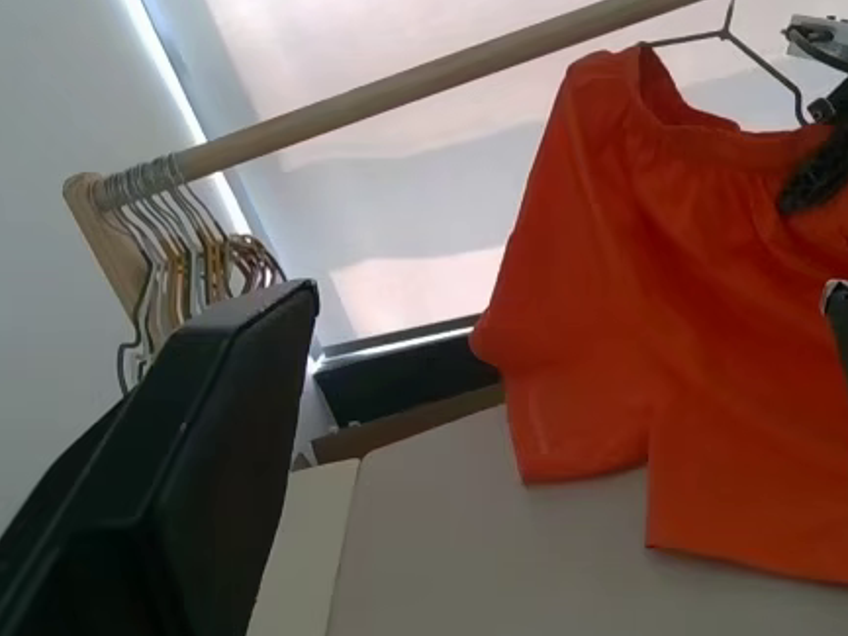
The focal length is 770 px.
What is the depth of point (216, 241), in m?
0.687
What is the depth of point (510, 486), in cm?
60.4
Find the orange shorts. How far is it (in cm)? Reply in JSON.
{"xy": [651, 329], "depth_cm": 57.4}
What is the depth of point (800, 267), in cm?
52.4
